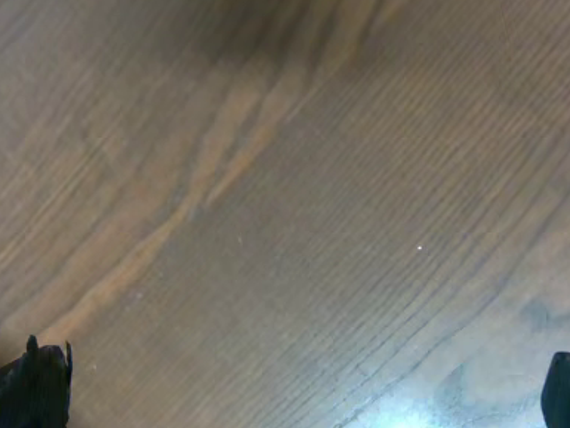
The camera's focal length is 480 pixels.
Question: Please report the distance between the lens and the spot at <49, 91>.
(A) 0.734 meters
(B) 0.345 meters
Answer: B

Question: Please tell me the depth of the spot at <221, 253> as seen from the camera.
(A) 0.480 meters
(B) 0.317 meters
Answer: B

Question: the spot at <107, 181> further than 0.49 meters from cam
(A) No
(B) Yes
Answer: A

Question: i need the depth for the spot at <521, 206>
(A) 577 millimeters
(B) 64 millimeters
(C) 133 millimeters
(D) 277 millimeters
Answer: D

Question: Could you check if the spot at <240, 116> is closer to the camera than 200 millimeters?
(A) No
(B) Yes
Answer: A

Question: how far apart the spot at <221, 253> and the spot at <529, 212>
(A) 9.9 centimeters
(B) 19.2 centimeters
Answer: B

